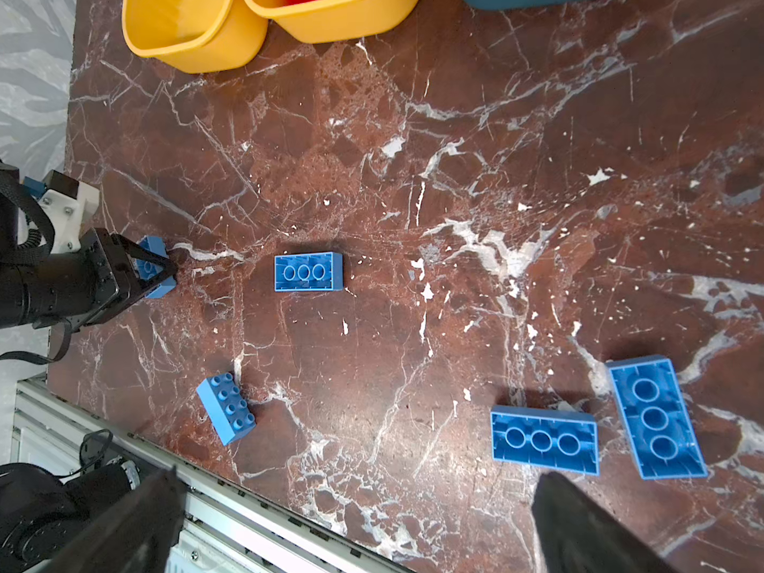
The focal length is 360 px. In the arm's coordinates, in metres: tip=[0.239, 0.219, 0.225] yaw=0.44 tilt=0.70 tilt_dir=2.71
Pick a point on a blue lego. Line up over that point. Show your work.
Blue lego: at (666, 449)
Going straight down, the gripper lands at: (476, 360)
Error right in the picture: about 0.111 m
Error up in the picture: about -0.039 m
Picture right, in the arm's axes = (cos(yaw), sin(yaw)) = (cos(0.44), sin(0.44)) = (0.905, 0.426)
Picture up, in the arm's axes = (-sin(yaw), cos(yaw)) = (-0.426, 0.905)
Move = error right * picture right + error up * picture up = 0.111 * (0.905, 0.426) + (-0.039) * (-0.426, 0.905) = (0.117, 0.012) m
New position = tip + move = (0.239, 0.219) + (0.117, 0.012) = (0.356, 0.231) m
Distance to move = sqrt(0.117^2 + 0.012^2) = 0.118 m
Lined up to begin with (within 0.02 m)? 0.118 >= 0.02, so no
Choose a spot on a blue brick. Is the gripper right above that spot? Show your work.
Blue brick: at (233, 422)
Going straight down, the gripper lands at: (476, 360)
Error right in the picture: about -0.227 m
Error up in the picture: about -0.069 m
Picture right, in the arm's axes = (cos(yaw), sin(yaw)) = (cos(0.44), sin(0.44)) = (0.905, 0.426)
Picture up, in the arm's axes = (-sin(yaw), cos(yaw)) = (-0.426, 0.905)
Move = error right * picture right + error up * picture up = -0.227 * (0.905, 0.426) + (-0.069) * (-0.426, 0.905) = (-0.176, -0.159) m
New position = tip + move = (0.239, 0.219) + (-0.176, -0.159) = (0.063, 0.060) m
Distance to move = sqrt((-0.176)^2 + (-0.159)^2) = 0.237 m
Lined up (within 0.02 m)? 0.237 >= 0.02, so no
